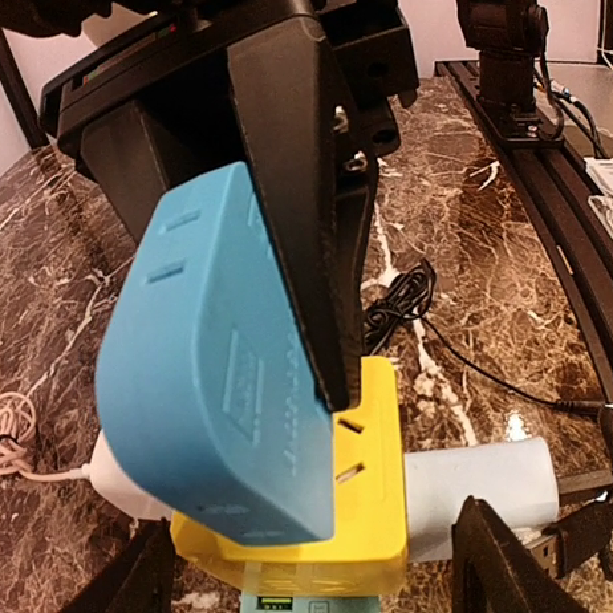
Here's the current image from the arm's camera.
Need to align with the yellow block at x=362, y=561: what's my horizontal and vertical correction, in millimeters?
Answer:
Right: 15 mm, then down: 2 mm
